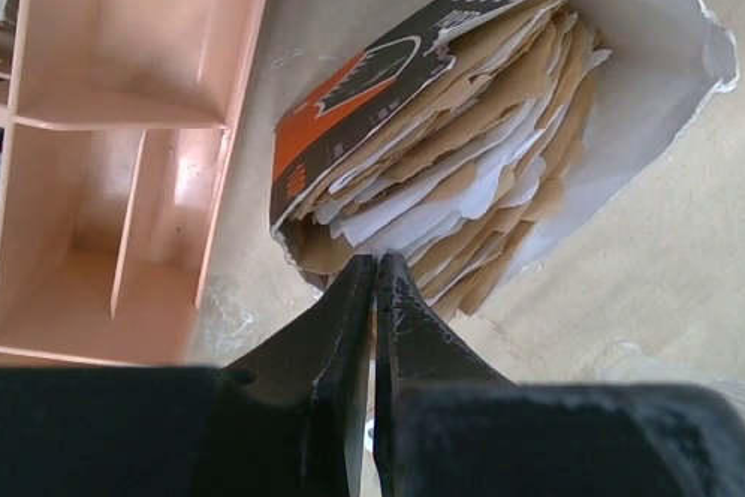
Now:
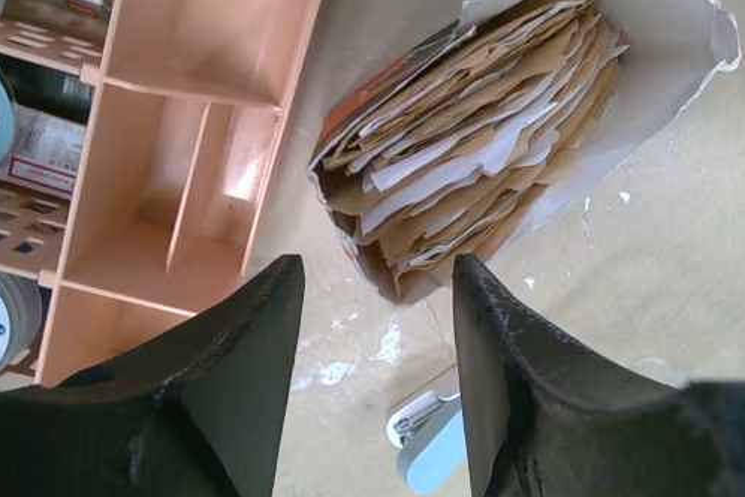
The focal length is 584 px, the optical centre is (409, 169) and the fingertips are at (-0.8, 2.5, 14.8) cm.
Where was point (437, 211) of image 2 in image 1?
[420, 268]
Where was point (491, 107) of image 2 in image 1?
[471, 140]
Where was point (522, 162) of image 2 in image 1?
[509, 201]
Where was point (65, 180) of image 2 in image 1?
out of view
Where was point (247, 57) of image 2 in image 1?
[185, 66]
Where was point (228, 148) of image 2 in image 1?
[171, 166]
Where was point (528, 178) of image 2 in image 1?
[515, 217]
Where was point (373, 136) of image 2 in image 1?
[344, 190]
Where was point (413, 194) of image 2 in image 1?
[391, 245]
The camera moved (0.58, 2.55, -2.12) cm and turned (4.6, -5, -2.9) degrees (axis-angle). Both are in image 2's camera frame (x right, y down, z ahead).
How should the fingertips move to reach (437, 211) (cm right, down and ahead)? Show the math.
Match in image 1: (420, 268)
Lens distortion: small
Corrected for the turn = (420, 268) rotated by (-4.6, 5, 2.9) degrees = (465, 319)
Parallax in y = 319 - 211 = 108 px
Pixels from centre = 319 - 169 = 150 px
Depth = (focal length × move down - pixels from centre × move ahead) / parallax = (584 × 2.55 - 150 × (-2.12)) / 108 = (1489.2 - (-318)) / 108 = 1807.2 / 108 = 16.7 cm
Right of the camera = (x - centre x) × depth / focal length = (437 - 409) × 16.7 / 584 = 0.8 cm
Down from the camera = (y - centre y) × depth / focal length = (211 - 169) × 16.7 / 584 = 1.2 cm
Offset = (right, down, depth) - fingertips = (0.8, 1.2, 16.7) - (-0.8, 2.5, 14.8) = (1.6, -1.3, 1.9) cm
Would the fingertips close on that exact spot? no
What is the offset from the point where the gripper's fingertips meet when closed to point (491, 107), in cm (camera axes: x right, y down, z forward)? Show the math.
Match in image 1: (471, 140)
Lens distortion: small
Corrected for the turn = (471, 140) rotated by (-4.6, 5, 2.9) degrees = (523, 191)
Parallax in y = 191 - 107 = 84 px
Pixels from centre = 191 - 169 = 22 px
Depth = (focal length × move down - pixels from centre × move ahead) / parallax = (584 × 2.55 - 22 × (-2.12)) / 84 = (1489.2 - (-46.64)) / 84 = 1535.84 / 84 = 18.3 cm
Right of the camera = (x - centre x) × depth / focal length = (491 - 409) × 18.3 / 584 = 2.6 cm
Down from the camera = (y - centre y) × depth / focal length = (107 - 169) × 18.3 / 584 = -1.9 cm
Offset = (right, down, depth) - fingertips = (2.6, -1.9, 18.3) - (-0.8, 2.5, 14.8) = (3.4, -4.4, 3.5) cm
Would the fingertips close on that exact spot? no
